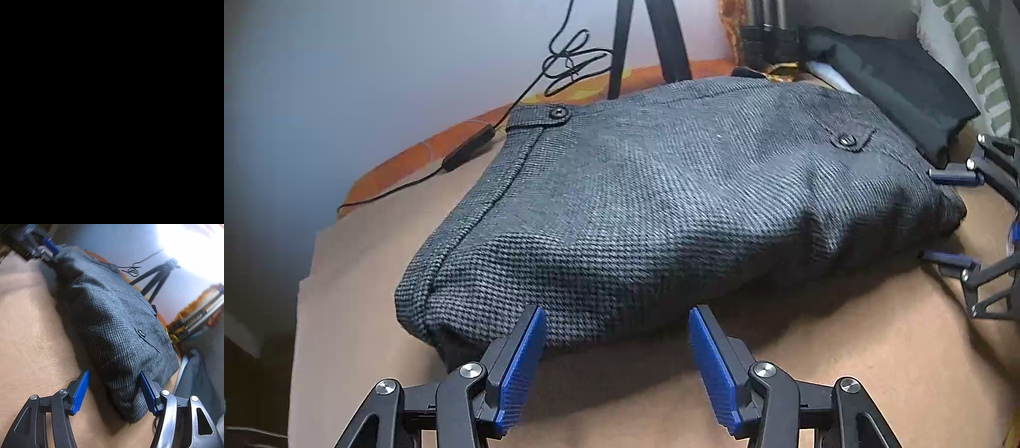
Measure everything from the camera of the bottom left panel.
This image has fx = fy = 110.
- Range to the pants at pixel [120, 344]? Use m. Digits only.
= 0.098
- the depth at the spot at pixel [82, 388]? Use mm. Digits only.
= 82
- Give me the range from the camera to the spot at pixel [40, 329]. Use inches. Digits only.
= 4.2
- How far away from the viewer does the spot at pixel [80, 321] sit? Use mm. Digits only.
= 124
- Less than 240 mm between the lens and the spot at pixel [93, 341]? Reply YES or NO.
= YES.
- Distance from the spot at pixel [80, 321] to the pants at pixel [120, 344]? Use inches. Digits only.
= 2.3
